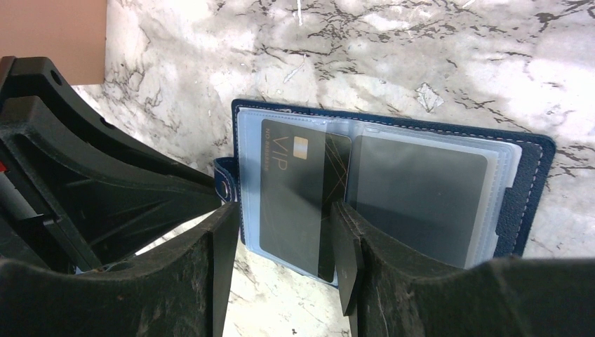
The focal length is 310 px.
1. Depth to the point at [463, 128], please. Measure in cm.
11.8 centimeters
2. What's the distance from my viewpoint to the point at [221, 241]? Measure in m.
0.113 meters
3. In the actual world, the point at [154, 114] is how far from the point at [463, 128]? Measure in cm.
23.0 centimeters
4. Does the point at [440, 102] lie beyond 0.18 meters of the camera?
No
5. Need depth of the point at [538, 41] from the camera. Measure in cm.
10.1 centimeters
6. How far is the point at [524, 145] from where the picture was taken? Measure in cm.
10.8 centimeters
